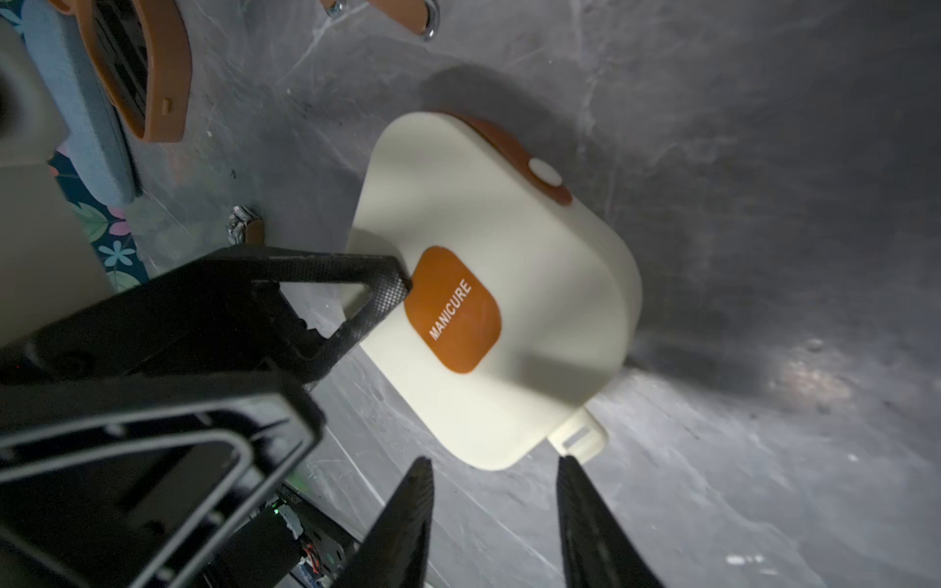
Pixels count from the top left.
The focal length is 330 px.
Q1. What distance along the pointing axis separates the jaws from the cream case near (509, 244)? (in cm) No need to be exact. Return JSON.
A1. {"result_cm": 3}

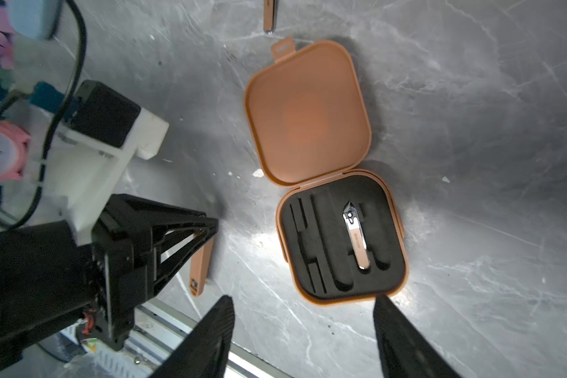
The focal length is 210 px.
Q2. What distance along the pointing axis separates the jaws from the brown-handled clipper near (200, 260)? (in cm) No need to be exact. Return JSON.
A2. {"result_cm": 12}

